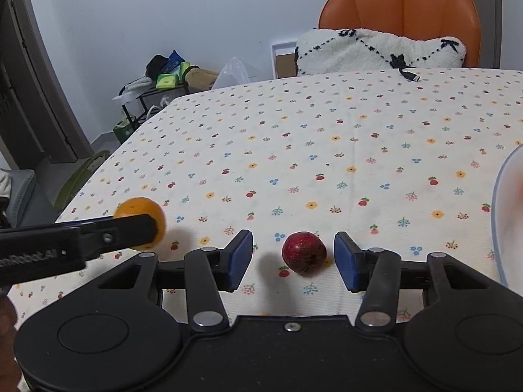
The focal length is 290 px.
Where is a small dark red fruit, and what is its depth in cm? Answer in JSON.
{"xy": [304, 252], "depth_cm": 15.1}
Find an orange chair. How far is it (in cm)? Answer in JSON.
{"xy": [399, 15], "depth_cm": 71.0}
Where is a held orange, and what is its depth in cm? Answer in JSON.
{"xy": [138, 207], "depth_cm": 16.8}
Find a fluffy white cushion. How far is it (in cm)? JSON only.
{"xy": [380, 50], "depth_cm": 66.7}
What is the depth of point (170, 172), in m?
0.278
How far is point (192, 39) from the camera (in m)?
1.621
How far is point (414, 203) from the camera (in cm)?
18.3
